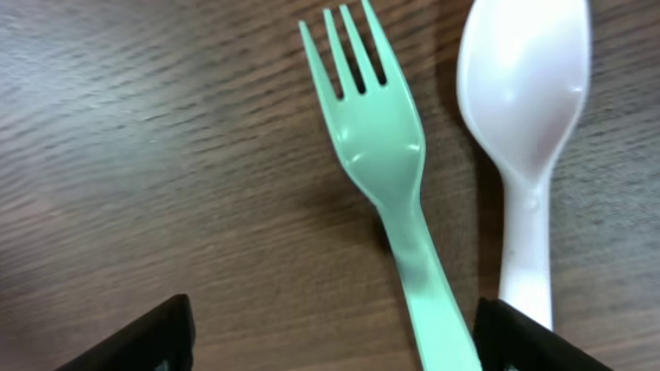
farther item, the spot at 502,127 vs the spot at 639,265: the spot at 639,265
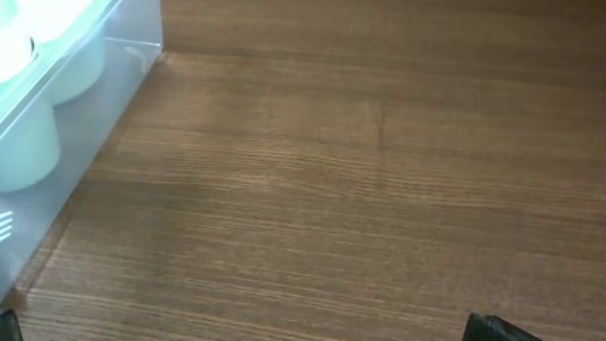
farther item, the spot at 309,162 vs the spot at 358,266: the spot at 309,162
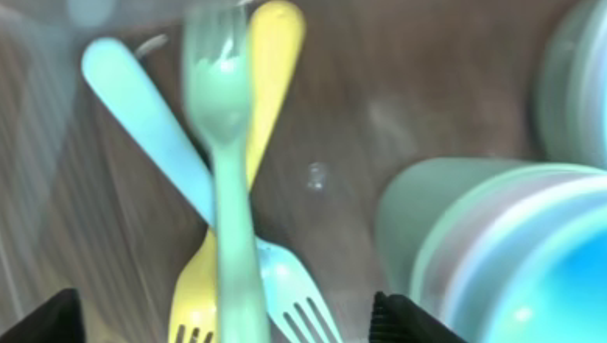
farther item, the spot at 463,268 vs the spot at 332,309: the spot at 332,309
